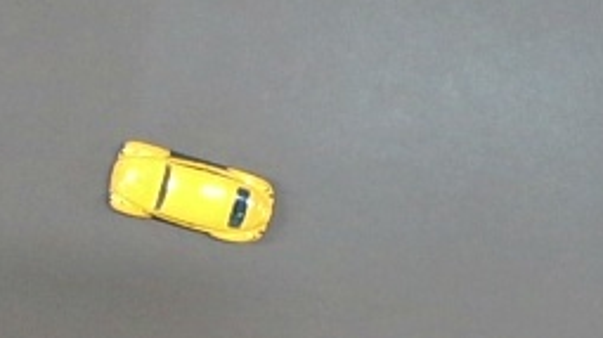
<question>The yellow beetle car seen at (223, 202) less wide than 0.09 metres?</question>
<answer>Yep</answer>
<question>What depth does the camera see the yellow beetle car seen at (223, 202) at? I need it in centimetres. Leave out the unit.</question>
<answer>58</answer>
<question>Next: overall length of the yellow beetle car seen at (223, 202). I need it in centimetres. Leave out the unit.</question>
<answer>11</answer>
